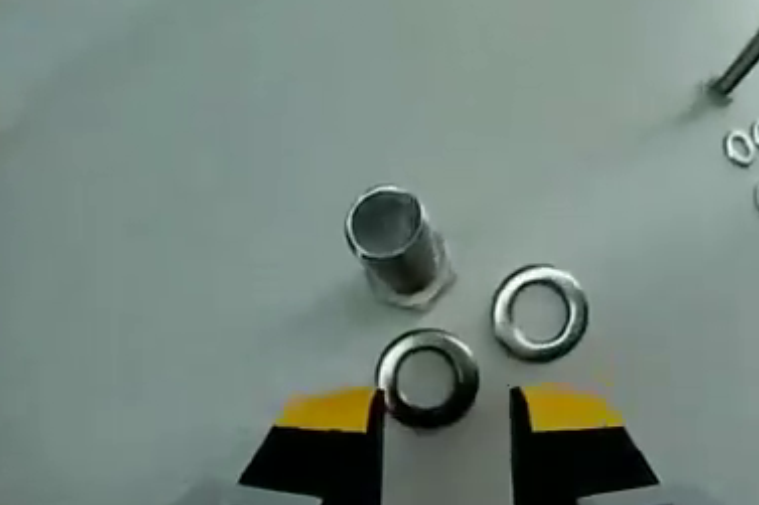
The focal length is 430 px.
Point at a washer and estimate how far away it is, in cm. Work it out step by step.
Location: (540, 274)
Opposite edges: (539, 266), (539, 361)
Span in pixels = 361 − 266 = 95 px
Actual span ≈ 3.4 cm
Distance from the camera = focal length × actual span / span in pixels = 430 × 3.4 / 95 = 15.4 cm
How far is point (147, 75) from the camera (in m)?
0.188
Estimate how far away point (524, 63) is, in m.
0.182
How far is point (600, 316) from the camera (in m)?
0.147
